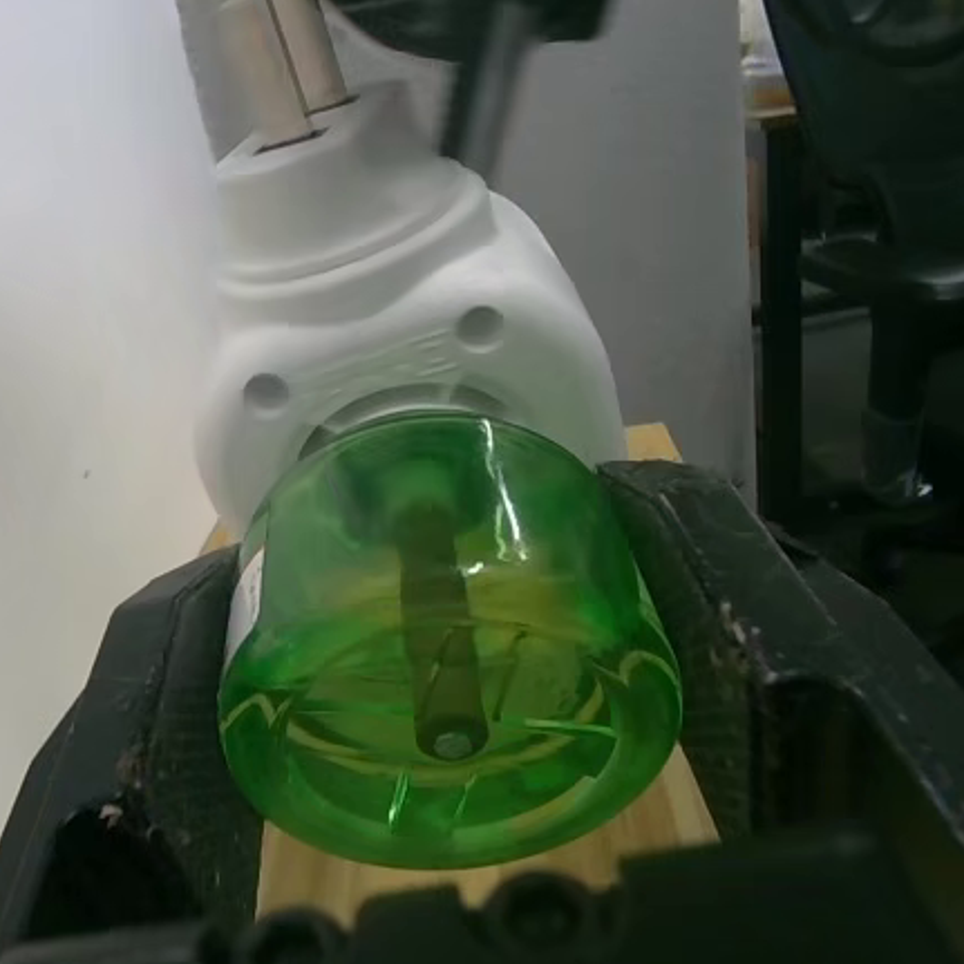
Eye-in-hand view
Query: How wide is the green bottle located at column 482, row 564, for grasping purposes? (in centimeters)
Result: 3.9 centimeters
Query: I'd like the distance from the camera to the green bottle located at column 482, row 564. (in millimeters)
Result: 79 millimeters
